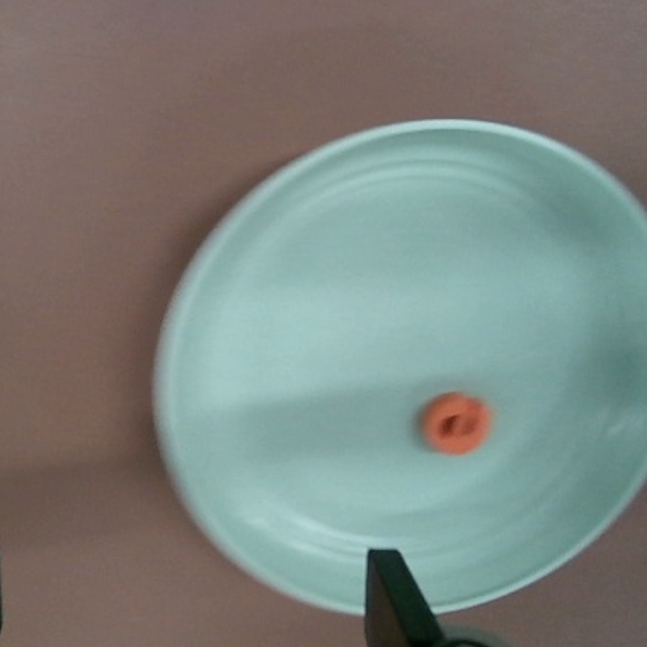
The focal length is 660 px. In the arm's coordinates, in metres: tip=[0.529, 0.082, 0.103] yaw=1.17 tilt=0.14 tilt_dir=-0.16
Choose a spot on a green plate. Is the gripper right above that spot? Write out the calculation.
Green plate: at (569, 239)
Going straight down, the gripper lands at: (193, 421)
Gap right in the picture ≈ 0.144 m
Gap up in the picture ≈ 0.068 m
Picture right, in the arm's axes = (cos(yaw), sin(yaw)) = (cos(1.17), sin(1.17)) = (0.390, 0.921)
Picture up, in the arm's axes = (-sin(yaw), cos(yaw)) = (-0.921, 0.390)
Move = gap right × picture right + gap up × picture up = 0.144 × (0.390, 0.921) + 0.068 × (-0.921, 0.390) = (-0.006, 0.159) m
Target = tip + move = (0.529, 0.082) + (-0.006, 0.159) = (0.523, 0.241) m
Length of the move = √((-0.006)² + 0.159²) = 0.159 m
Lined up (within 0.02 m)? 0.159 ≥ 0.02, so no
